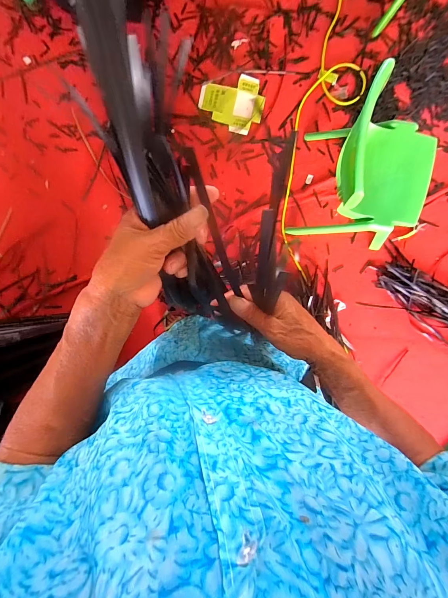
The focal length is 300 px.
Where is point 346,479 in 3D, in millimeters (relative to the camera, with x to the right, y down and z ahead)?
(81, 120, 195)

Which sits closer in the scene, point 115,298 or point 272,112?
point 115,298

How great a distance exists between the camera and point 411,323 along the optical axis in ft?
3.84

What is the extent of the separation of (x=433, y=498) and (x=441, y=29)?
160.9 cm

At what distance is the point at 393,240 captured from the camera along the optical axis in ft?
3.82

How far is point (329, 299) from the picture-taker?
1177 mm

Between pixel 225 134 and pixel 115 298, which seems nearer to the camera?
pixel 115 298

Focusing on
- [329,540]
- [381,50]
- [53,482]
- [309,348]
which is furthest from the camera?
[381,50]

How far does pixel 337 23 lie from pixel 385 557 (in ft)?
5.10

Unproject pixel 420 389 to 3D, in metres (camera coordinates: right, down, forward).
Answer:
(0.795, 0.364, 1.190)

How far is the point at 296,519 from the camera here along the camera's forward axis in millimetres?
170

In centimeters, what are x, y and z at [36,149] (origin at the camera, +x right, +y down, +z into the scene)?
(-73.4, -58.4, 117.4)

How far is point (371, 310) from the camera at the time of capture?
3.885 ft

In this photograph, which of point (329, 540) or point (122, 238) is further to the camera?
point (122, 238)

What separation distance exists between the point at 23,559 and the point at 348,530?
0.19 metres

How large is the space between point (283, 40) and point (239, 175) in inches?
19.98

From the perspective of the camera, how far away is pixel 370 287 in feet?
3.89

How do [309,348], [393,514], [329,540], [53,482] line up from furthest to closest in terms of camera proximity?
[309,348] > [53,482] > [393,514] > [329,540]

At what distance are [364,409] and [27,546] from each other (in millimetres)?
300

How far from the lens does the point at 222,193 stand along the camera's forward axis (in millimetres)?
1178

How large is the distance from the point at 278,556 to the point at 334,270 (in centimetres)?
113.7

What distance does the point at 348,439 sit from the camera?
0.24m

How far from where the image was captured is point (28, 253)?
1.25 meters
